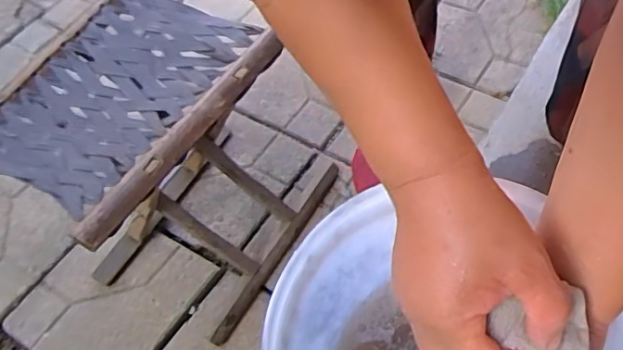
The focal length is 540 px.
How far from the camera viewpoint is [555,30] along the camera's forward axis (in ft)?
2.630

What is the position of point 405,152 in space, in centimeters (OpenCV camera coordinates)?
(5.2, -1.2, 29.2)

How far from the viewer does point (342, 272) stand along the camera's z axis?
47.5cm

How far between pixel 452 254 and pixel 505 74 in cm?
73.5

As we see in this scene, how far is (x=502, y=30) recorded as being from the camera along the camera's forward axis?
0.959 metres

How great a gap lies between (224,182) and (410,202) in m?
0.645

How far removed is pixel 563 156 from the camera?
1.028 feet

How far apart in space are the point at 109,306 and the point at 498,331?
67.8cm

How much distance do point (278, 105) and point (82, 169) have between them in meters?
0.438

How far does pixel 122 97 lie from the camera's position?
63.9cm

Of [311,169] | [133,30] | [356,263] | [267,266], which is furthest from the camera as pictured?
[311,169]

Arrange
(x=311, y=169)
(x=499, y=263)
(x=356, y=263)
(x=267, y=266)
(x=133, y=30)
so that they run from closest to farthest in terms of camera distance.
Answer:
(x=499, y=263) < (x=356, y=263) < (x=133, y=30) < (x=267, y=266) < (x=311, y=169)

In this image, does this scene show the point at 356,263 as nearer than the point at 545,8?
Yes

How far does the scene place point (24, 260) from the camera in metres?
0.915

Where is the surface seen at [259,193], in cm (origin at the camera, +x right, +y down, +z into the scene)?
(-7.0, 2.8, 79.0)

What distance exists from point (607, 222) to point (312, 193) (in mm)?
573

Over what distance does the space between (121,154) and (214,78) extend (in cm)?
12.5

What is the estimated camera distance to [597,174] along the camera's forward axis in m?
0.286

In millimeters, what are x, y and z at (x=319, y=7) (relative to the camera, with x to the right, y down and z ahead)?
(6, -88, 297)

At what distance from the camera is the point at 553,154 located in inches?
26.85

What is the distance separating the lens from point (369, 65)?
29.3 cm

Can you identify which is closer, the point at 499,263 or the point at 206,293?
the point at 499,263

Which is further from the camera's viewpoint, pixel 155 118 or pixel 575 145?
pixel 155 118
